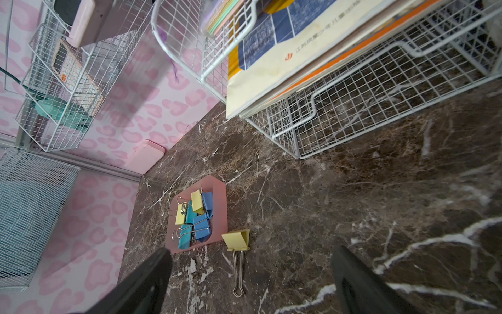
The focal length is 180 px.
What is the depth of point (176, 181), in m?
0.588
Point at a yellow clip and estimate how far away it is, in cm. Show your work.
Location: (238, 239)
Opposite edges: (235, 230), (235, 251)
Size in pixels = 251 - 230 = 21 px
Real size: about 4.0 cm
Depth = focal length * real size / size in pixels = 180 * 4.0 / 21 = 34.3 cm
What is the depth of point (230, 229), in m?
0.357
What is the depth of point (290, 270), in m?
0.253
